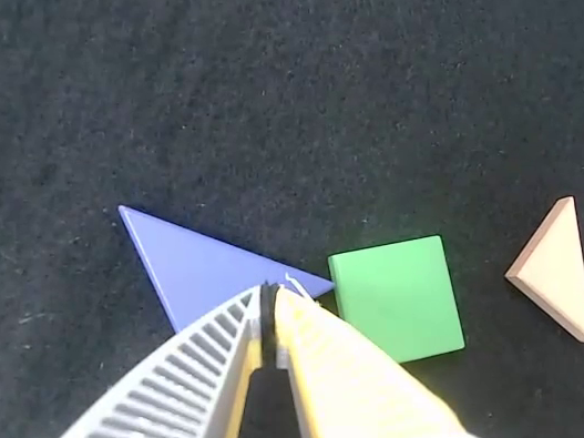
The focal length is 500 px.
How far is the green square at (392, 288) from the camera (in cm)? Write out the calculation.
Actual span: about 3.5 cm
Edges: (383, 245), (409, 361)
Apparent span = sqrt((409 - 383)^2 + (361 - 245)^2) = 119 px
Depth = focal length * actual span / apparent span = 500 * 3.5 / 119 = 14.7 cm
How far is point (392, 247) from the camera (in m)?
0.15
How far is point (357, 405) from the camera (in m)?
0.09
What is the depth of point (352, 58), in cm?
16.8
